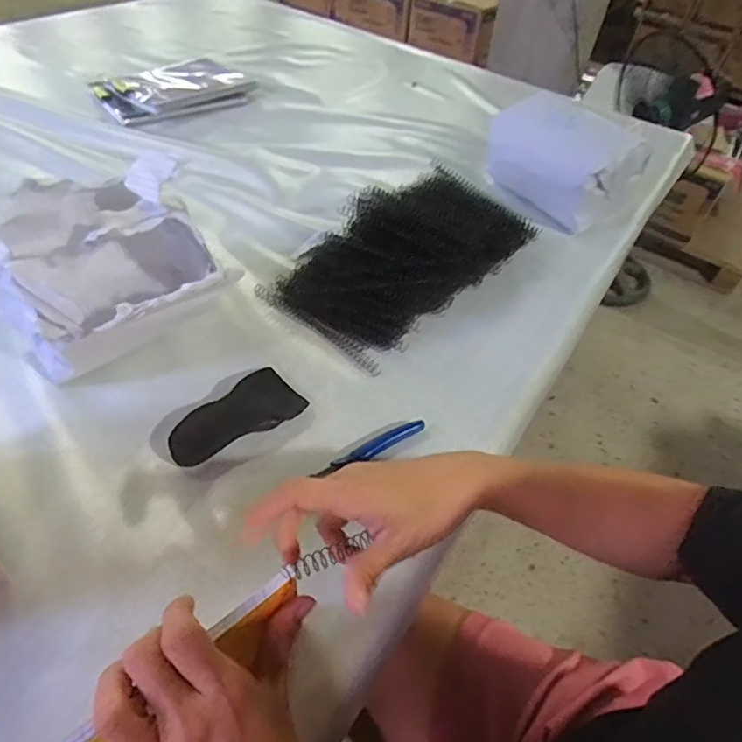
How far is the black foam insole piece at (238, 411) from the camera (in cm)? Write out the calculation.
Edges: (170, 456), (299, 393)
Physical size ≈ 12.7 cm
Size in the image = √((299 - 170)² + (456 - 393)²) = 144 px
Focal length ≈ 530 px
Depth = focal length · physical size / size in the image = 530 · 12.7 / 144 = 46.7 cm
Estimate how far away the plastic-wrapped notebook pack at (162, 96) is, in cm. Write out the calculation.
Edges: (102, 107), (248, 76)
Physical size ≈ 25.6 cm
Size in the image = √((248 - 102)² + (107 - 76)²) = 149 px
Depth = focal length · physical size / size in the image = 530 · 25.6 / 149 = 91.1 cm
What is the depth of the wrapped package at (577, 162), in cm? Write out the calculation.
Edges: (493, 117), (621, 199)
Physical size ≈ 21.7 cm
Size in the image = √((621 - 493)² + (199 - 117)²) = 152 px
Depth = focal length · physical size / size in the image = 530 · 21.7 / 152 = 75.7 cm
